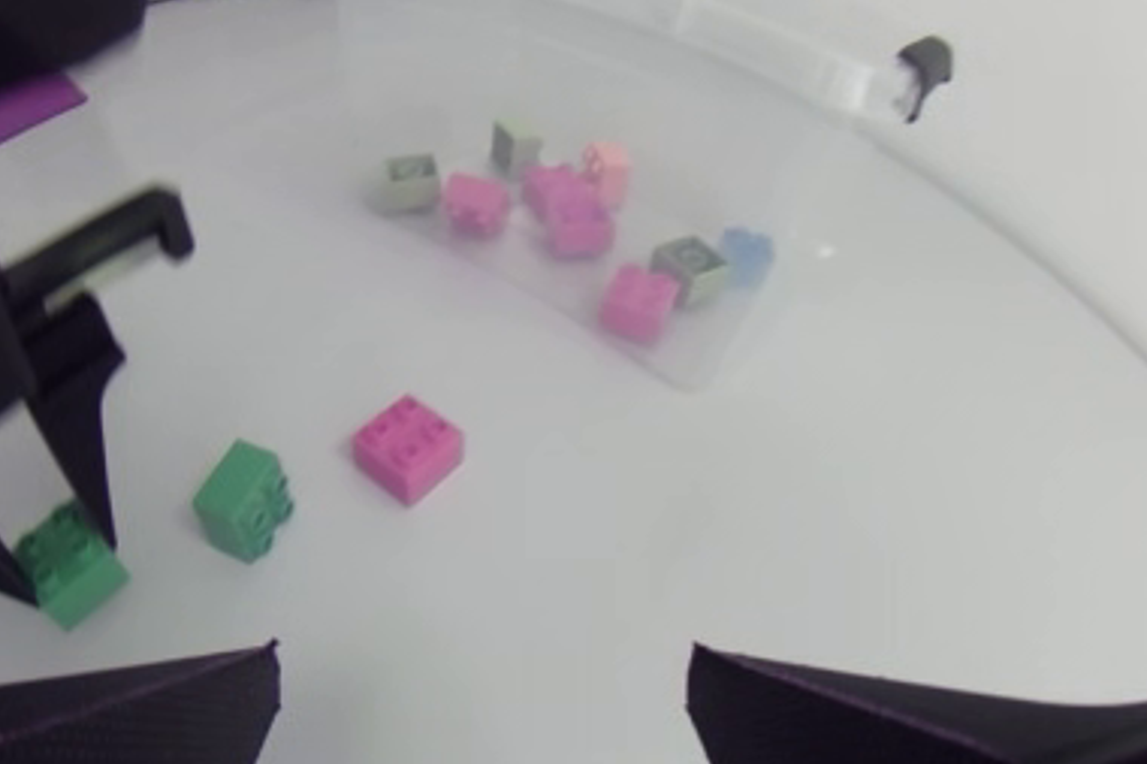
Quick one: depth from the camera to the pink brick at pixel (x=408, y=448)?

258 mm

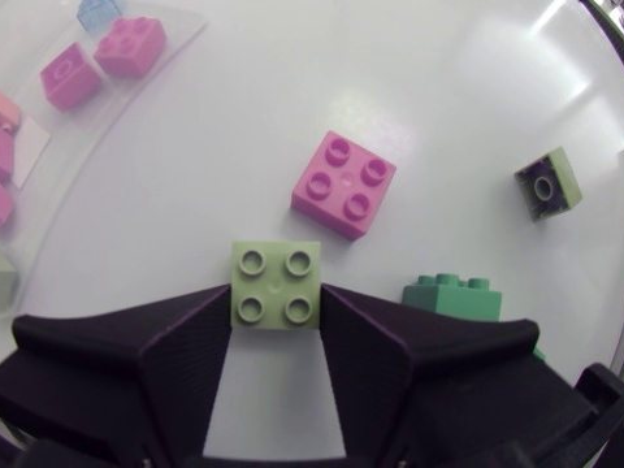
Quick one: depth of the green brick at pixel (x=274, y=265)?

98 mm

